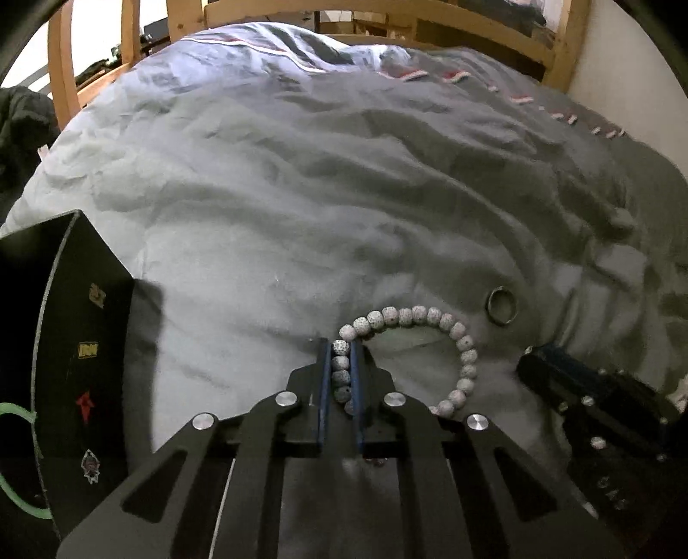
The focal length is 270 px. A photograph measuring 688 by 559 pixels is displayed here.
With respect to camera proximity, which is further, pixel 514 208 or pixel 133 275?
pixel 514 208

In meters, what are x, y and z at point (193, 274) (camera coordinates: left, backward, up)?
(0.078, -0.124, 0.006)

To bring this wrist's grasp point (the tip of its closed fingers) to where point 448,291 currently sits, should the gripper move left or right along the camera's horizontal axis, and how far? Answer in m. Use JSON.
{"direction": "right", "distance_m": 0.055}

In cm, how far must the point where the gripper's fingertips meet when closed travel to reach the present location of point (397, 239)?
6.7

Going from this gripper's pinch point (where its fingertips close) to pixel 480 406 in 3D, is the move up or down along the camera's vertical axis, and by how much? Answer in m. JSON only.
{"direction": "down", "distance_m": 0.022}

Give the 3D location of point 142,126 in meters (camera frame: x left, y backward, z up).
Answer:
(0.179, -0.154, 0.143)

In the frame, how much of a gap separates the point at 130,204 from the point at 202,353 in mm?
116

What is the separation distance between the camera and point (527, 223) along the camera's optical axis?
0.485 feet

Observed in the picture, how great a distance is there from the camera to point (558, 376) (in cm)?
9.0

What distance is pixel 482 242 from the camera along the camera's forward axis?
13.9 cm

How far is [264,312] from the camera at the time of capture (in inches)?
4.66

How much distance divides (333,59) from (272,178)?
31.3 centimetres

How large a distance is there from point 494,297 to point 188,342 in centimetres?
15.7

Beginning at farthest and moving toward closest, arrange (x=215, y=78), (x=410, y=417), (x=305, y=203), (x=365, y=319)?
(x=215, y=78)
(x=305, y=203)
(x=365, y=319)
(x=410, y=417)

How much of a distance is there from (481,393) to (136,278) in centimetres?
19.6

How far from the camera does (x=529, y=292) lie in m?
0.129

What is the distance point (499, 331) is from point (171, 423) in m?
0.167

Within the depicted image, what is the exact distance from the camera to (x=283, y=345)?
0.113 meters

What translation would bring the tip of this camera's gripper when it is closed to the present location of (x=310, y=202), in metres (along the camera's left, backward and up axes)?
(0.017, -0.010, 0.081)

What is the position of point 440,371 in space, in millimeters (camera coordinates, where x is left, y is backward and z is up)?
(-45, -112, -39)

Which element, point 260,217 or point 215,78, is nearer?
point 260,217

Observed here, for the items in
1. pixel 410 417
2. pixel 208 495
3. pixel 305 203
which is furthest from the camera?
pixel 305 203

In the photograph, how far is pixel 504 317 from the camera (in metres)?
0.123

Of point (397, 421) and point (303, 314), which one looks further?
point (303, 314)

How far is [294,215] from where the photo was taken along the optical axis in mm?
134

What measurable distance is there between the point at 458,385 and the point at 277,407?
83mm

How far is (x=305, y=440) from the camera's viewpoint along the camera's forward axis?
2.52 inches
